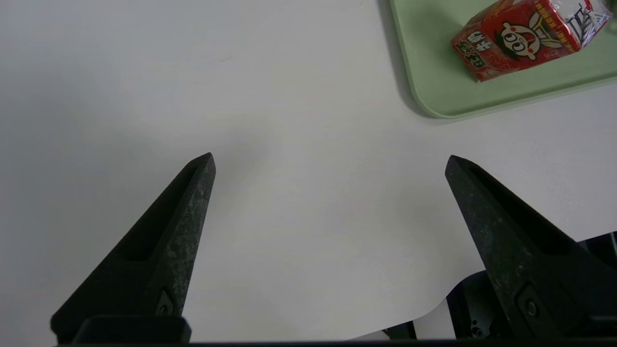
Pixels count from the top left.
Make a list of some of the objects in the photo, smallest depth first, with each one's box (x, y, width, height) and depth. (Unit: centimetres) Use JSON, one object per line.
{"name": "red drink carton", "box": [451, 0, 161, 81], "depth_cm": 22.1}
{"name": "green tray", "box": [391, 0, 226, 118], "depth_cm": 27.5}

